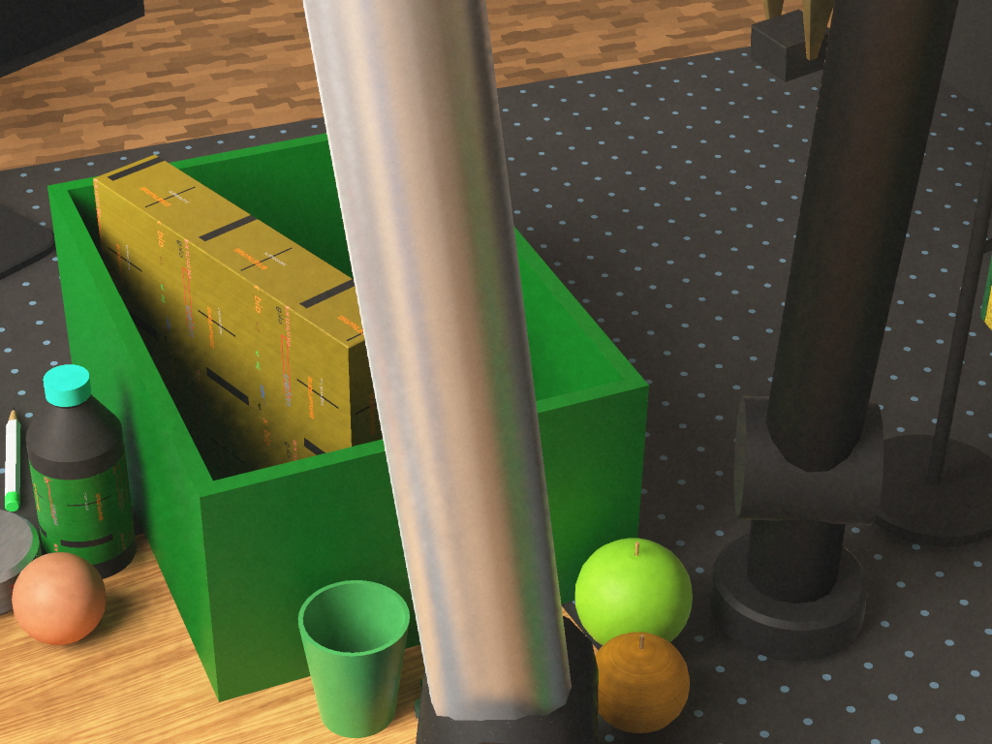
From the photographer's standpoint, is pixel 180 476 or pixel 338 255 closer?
pixel 180 476

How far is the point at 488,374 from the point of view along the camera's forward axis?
918 mm

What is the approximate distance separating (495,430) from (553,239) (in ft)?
2.63

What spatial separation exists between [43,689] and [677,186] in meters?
0.81

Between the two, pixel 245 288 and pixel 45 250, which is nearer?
pixel 245 288

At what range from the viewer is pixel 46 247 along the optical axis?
168.4 centimetres

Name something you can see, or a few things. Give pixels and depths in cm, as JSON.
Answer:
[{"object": "cup", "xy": [359, 677], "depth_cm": 118.4}, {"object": "box", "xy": [236, 322], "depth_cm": 132.9}]

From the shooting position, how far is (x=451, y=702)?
1.04 meters

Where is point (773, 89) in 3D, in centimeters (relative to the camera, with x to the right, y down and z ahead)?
(28.2, -28.7, 196.9)

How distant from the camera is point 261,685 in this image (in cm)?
125.5

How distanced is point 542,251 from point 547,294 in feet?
1.20

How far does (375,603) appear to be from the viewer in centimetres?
122.7

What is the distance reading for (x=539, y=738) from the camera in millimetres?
1034

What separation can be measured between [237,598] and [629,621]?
0.824 feet

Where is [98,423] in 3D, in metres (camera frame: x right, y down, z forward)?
(-0.265, 0.035, 1.289)

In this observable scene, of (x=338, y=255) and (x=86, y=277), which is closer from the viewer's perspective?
(x=86, y=277)

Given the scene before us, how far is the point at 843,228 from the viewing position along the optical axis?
105.7cm

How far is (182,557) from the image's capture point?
1.25 meters
